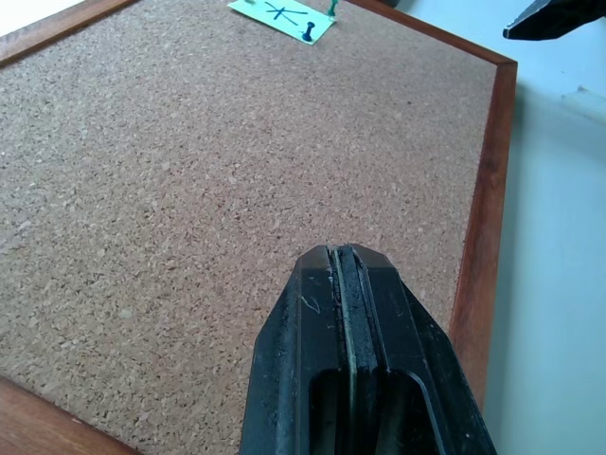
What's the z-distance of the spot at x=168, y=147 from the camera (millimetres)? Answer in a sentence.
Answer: Seen from the camera, the spot at x=168, y=147 lies at a depth of 191 millimetres.
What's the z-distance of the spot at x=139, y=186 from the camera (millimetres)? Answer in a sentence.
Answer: Seen from the camera, the spot at x=139, y=186 lies at a depth of 174 millimetres.
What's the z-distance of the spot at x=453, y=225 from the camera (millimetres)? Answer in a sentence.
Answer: Seen from the camera, the spot at x=453, y=225 lies at a depth of 201 millimetres.
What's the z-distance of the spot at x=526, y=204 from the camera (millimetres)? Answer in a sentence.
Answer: Seen from the camera, the spot at x=526, y=204 lies at a depth of 225 millimetres.
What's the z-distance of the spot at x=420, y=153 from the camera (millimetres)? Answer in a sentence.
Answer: Seen from the camera, the spot at x=420, y=153 lies at a depth of 232 millimetres.
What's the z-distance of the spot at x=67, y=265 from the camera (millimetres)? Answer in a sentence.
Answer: Seen from the camera, the spot at x=67, y=265 lies at a depth of 145 millimetres.
